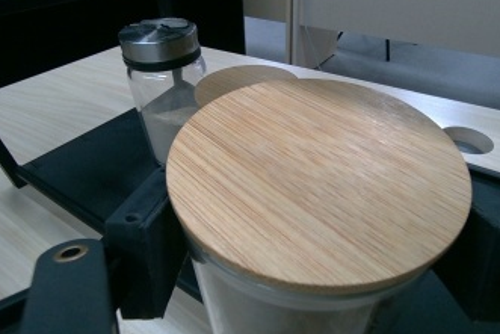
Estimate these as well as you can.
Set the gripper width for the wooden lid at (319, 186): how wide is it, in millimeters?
57 mm
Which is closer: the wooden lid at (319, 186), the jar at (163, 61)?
The wooden lid
